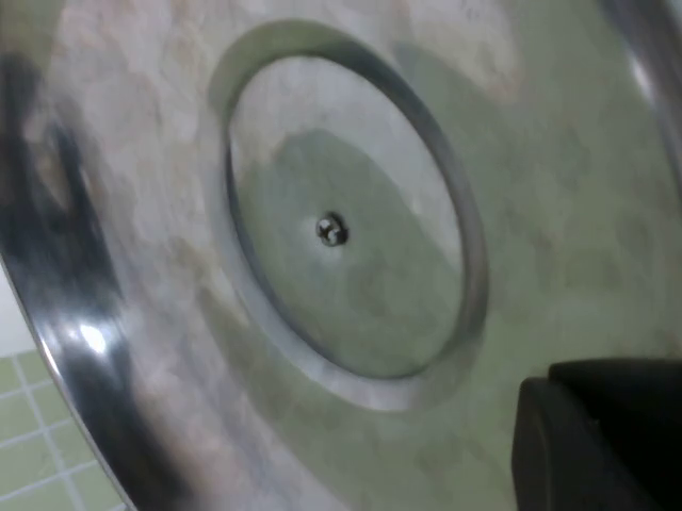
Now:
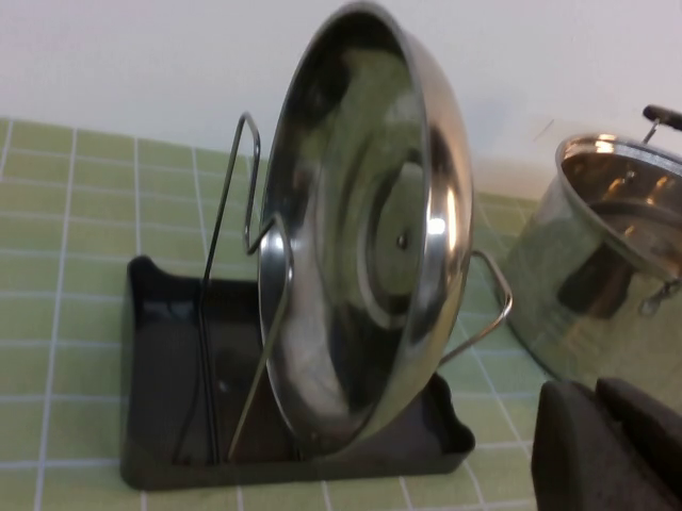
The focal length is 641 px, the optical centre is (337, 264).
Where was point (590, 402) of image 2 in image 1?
on the gripper
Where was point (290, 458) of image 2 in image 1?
out of view
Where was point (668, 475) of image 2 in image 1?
on the gripper
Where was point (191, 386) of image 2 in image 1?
out of view
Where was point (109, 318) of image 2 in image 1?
out of view
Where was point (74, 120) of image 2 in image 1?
out of view
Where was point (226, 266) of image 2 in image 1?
out of view
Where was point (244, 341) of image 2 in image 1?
out of view
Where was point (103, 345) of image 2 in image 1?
out of view
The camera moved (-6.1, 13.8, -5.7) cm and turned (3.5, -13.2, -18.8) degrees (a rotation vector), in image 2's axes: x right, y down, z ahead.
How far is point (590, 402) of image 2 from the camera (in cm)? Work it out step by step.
Same point in image 1: it moves with the camera, so can't triangulate
Depth ~ 10.0 cm
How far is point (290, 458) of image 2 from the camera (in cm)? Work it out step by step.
Same point in image 1: out of view, so can't triangulate
Depth ~ 38.4 cm
